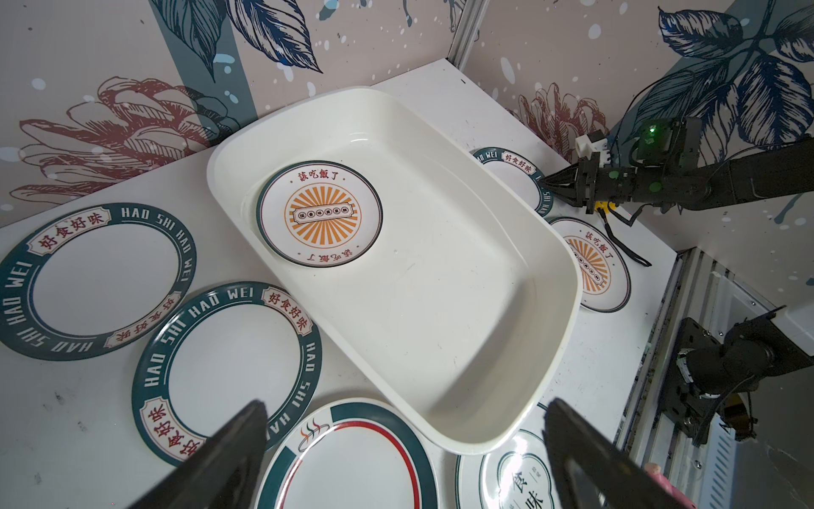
**Question:** left shift needed to align gripper with the lettered plate @ (235, 348)? (Y/N)
**Answer:** Y

**Question:** Approach-axis distance from fingertips to the lettered plate @ (235, 348), please. Answer in cm. Number only.
**Answer:** 18.3

